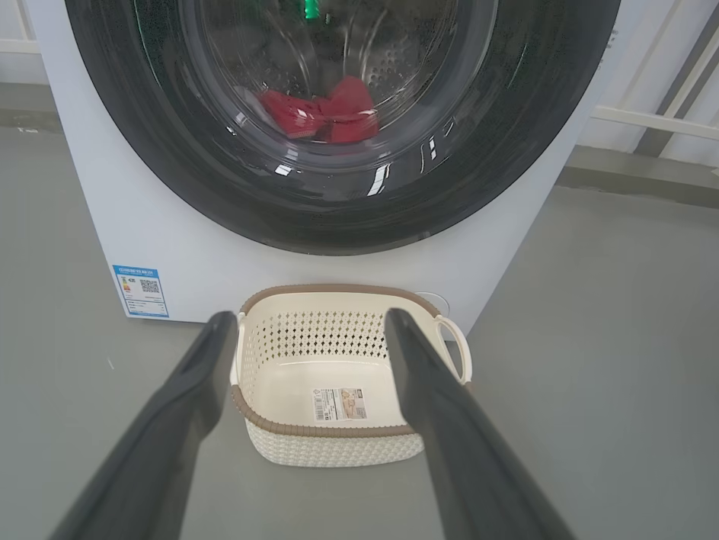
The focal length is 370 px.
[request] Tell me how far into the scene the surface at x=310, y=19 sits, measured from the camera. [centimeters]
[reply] 43.3 cm
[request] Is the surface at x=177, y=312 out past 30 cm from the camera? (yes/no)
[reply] yes
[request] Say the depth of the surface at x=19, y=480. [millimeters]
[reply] 392 mm
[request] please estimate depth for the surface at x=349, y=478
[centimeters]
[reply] 48.8 cm
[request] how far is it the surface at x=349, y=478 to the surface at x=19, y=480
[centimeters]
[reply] 42.4 cm
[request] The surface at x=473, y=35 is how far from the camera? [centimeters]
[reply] 40.0 cm
